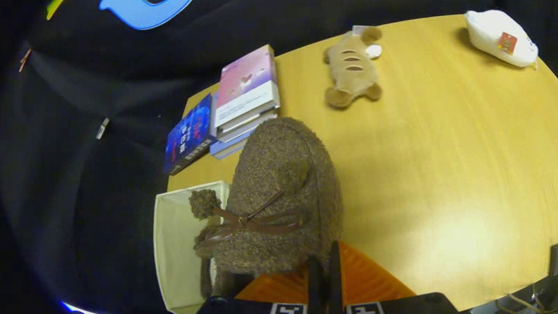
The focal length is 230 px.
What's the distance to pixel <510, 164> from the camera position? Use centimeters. The camera is 23.0 cm from pixel <510, 164>.
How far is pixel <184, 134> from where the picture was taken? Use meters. I'd say 0.645 m.
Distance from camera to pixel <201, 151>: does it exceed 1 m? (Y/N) N.
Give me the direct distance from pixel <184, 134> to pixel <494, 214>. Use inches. approx 30.4 in
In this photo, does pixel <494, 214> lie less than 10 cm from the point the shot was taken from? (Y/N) N.
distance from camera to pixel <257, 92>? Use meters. Around 0.478 m.
